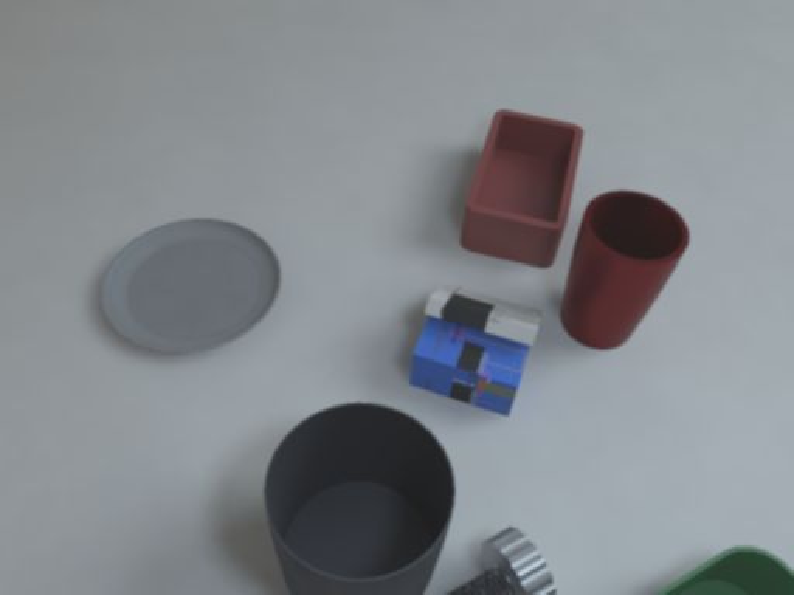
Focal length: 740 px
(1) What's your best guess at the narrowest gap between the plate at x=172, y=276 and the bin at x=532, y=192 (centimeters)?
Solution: 14.6
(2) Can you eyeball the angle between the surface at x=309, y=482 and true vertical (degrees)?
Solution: 3
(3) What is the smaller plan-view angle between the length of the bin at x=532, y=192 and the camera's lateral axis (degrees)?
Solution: 74
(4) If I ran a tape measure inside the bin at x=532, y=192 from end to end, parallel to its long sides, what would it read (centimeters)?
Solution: 12.1
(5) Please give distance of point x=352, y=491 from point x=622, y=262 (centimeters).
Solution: 21.8
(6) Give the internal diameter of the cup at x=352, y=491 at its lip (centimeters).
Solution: 9.1
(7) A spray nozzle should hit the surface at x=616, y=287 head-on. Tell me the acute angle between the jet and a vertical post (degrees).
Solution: 87
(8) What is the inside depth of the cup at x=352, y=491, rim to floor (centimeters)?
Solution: 8.6
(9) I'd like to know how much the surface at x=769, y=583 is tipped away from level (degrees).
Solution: 90
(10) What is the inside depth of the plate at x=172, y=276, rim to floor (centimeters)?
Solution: 0.8
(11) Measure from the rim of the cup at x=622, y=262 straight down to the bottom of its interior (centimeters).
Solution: 9.8
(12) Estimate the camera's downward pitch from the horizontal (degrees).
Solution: 50
